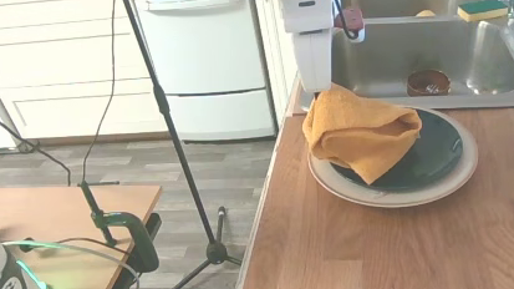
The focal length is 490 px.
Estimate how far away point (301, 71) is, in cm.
62.6
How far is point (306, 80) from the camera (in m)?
0.63
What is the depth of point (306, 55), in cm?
61.9
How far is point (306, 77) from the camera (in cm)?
62.9
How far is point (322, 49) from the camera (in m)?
0.62
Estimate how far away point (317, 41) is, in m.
0.62
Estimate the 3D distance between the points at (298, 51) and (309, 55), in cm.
1.5
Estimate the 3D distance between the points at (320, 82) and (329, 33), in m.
0.07
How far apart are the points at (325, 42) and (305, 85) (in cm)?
6.1
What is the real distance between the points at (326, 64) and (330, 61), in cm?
0.6
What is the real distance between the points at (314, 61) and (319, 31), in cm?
3.9
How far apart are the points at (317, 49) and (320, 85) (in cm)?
4.8
